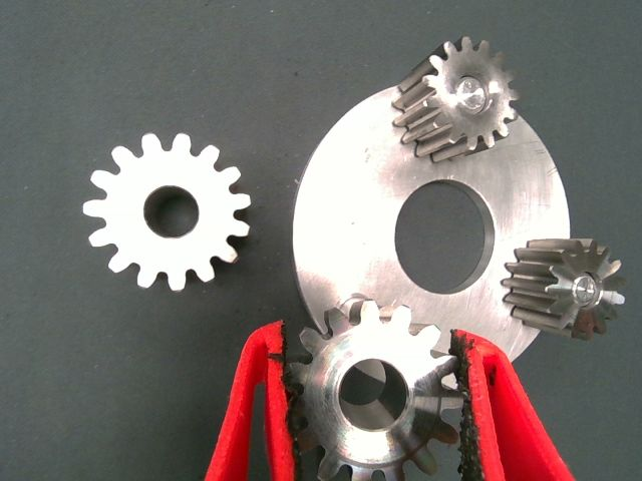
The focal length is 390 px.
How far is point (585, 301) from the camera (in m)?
0.160
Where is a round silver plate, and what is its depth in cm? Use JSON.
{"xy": [359, 179], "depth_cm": 16.5}
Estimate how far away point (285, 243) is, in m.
0.167
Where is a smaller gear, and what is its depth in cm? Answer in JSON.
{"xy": [162, 170], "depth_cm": 12.4}
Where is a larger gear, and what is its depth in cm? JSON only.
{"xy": [382, 433], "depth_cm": 8.5}
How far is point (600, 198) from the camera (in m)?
0.211
